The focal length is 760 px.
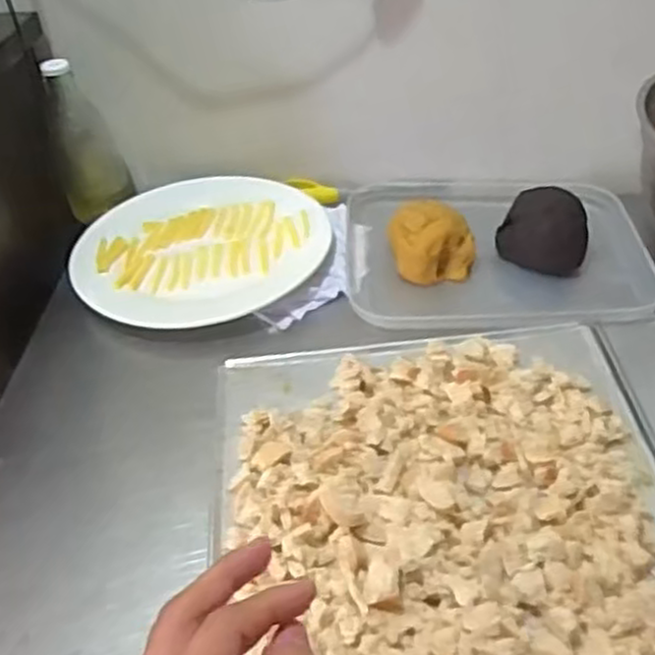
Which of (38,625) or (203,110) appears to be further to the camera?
(203,110)

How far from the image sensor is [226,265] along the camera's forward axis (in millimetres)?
769

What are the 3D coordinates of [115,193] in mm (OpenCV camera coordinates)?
(-237, -154, 885)

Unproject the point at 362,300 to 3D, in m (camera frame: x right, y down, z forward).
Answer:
(0.037, -0.027, 0.740)

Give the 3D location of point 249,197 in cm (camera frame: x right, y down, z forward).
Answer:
(-8.4, -14.7, 85.6)

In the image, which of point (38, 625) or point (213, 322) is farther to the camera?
point (213, 322)

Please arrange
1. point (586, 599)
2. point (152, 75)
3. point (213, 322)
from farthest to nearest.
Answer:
point (152, 75), point (213, 322), point (586, 599)

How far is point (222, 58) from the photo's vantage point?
824 mm

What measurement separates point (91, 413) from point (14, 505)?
0.10 metres

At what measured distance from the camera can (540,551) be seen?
48.4 cm

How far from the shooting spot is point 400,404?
604 mm

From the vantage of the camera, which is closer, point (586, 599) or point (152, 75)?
point (586, 599)

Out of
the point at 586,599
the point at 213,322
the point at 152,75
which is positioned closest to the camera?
the point at 586,599

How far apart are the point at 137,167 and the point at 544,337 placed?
19.98 inches

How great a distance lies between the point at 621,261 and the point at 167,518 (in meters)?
0.52

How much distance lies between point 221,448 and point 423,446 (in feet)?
0.51

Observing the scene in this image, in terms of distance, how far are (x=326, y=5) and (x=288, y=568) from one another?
561mm

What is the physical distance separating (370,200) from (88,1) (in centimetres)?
35.8

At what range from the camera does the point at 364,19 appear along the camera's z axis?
0.78m

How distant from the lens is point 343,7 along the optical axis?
2.532ft

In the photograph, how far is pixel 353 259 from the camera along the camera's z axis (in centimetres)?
79.2

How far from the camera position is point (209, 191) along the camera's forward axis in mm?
868

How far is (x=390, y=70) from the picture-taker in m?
0.81
